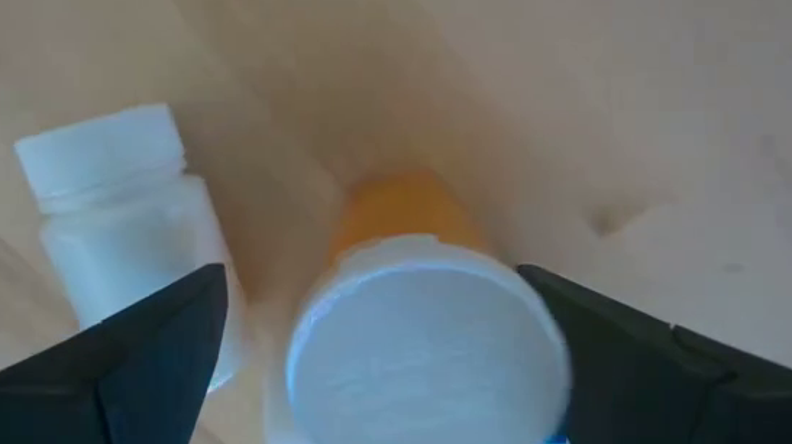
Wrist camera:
**Looking from the camera, where would a wedge on the white bottle near (126,232) stop it from drifting sideways into the upright amber bottle near (416,326), left or right?**
right

**Suppose the white bottle near (126,232) and the upright amber bottle near (416,326) trade spots. Would the white bottle near (126,232) then be the one farther left in the image?**
no

